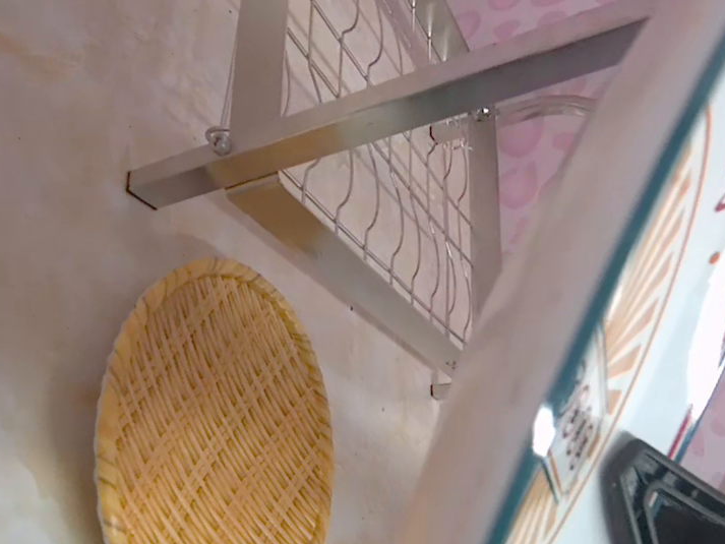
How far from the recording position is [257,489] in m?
0.349

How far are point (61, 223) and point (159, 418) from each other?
8.7 centimetres

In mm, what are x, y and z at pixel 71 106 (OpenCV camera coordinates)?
(-124, -64, 296)

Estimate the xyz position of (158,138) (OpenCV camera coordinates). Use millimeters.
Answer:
(-100, -59, 341)

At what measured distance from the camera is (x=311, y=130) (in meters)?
0.281

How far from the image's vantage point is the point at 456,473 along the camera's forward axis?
0.066m

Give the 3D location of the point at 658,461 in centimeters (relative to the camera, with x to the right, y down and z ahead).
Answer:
(8.8, 5.4, 20.1)

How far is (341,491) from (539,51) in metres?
0.299

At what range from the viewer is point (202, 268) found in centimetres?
32.2

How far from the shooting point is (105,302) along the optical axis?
29.2cm

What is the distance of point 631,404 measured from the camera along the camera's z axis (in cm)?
17.6

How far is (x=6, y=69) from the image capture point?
270 mm

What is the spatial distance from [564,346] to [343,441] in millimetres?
407

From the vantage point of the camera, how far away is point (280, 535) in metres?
0.350

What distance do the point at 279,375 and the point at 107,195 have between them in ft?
0.422

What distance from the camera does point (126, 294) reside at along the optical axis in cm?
30.5
